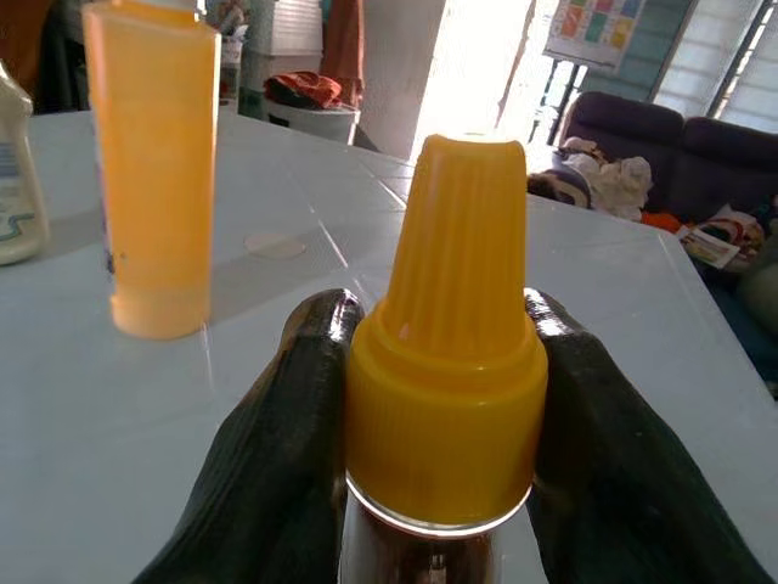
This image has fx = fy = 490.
**Question:** the yellow cone cap at x=445, y=377, width
Use centimeters. Answer in JSON.
**Answer:** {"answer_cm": 2.5}

**Question:** From end to end, how long is the yellow cone cap at x=445, y=377, in centimeters? Answer in JSON.
**Answer:** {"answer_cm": 5.2}

**Question:** For this image, determine the depth of the yellow cone cap at x=445, y=377. Use centimeters. Answer in JSON.
**Answer:** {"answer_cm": 6.2}

